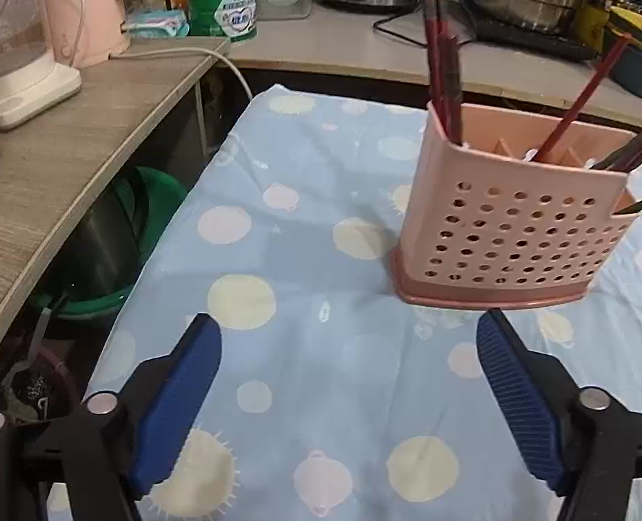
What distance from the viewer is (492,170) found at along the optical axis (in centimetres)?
23.0

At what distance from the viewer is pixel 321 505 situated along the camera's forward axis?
22.7cm

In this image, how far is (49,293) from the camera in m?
0.497

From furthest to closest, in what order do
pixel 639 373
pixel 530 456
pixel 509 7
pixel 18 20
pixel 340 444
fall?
pixel 509 7
pixel 18 20
pixel 639 373
pixel 340 444
pixel 530 456

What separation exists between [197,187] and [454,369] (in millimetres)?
296

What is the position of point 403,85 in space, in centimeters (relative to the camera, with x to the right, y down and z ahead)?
(12.8, -27.0, 61.0)

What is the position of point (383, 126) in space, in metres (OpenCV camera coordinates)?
(0.078, -0.165, 0.503)

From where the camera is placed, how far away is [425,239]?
0.287 meters

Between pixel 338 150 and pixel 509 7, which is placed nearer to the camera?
pixel 338 150

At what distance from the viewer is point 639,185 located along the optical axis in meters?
0.465

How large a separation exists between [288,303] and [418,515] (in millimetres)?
181

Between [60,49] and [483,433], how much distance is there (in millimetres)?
695

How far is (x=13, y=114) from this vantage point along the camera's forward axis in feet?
1.302

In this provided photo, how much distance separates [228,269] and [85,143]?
0.222 m

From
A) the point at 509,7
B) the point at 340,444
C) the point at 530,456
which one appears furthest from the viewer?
the point at 509,7

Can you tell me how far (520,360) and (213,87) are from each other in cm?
79.3

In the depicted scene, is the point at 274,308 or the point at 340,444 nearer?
the point at 340,444

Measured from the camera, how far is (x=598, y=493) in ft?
0.164

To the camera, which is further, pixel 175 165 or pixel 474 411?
pixel 175 165

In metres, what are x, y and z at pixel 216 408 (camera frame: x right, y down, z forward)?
(-0.070, 0.099, 0.265)

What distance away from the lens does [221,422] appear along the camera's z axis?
25.9 centimetres

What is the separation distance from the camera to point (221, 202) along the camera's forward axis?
0.390m

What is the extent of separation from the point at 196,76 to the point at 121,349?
15.56 inches
